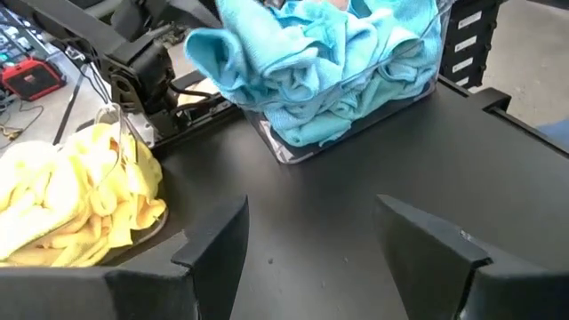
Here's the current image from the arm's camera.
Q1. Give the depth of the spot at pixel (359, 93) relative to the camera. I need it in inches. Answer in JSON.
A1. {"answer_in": 13.0}

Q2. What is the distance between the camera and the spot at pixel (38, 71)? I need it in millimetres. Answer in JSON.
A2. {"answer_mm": 3256}

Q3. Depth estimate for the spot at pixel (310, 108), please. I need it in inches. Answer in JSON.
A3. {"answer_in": 12.3}

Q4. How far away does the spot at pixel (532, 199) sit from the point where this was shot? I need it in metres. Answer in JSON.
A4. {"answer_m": 0.249}

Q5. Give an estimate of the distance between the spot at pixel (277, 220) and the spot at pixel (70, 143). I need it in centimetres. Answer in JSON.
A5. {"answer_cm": 27.8}

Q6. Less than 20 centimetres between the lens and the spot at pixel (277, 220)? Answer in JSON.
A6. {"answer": false}

